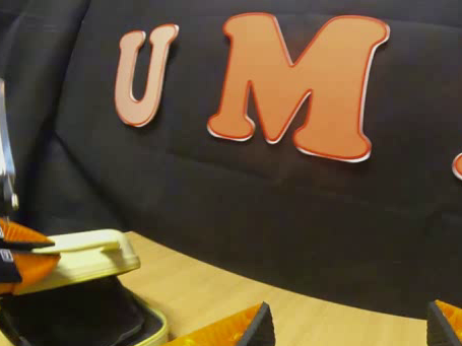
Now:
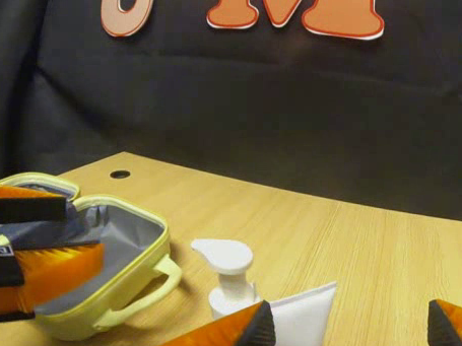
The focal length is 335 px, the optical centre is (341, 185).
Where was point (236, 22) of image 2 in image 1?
[234, 134]
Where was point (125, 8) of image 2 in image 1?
[136, 98]
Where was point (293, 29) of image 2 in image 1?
[286, 147]
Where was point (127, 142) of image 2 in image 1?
[134, 223]
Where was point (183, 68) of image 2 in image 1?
[186, 168]
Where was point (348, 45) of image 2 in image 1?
[337, 166]
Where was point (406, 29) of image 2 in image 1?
[392, 151]
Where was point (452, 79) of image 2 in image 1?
[436, 200]
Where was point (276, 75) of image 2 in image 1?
[270, 186]
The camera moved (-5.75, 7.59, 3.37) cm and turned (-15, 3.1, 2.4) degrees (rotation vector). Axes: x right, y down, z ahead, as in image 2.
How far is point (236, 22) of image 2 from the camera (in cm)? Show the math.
In image 1: (234, 134)
Lens distortion: too large to triangulate
Depth: about 55.0 cm
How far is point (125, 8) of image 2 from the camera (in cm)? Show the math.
In image 1: (136, 98)
Lens distortion: too large to triangulate
Depth: about 56.5 cm
